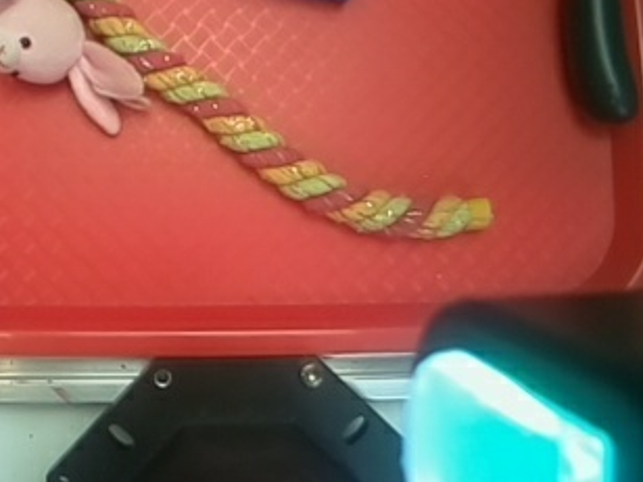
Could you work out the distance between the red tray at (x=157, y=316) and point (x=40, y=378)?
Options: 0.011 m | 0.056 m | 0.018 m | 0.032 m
0.056 m
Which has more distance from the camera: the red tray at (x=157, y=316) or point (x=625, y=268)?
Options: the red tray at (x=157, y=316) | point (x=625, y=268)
point (x=625, y=268)
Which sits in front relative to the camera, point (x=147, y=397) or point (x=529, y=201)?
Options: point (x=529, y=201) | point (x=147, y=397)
point (x=147, y=397)
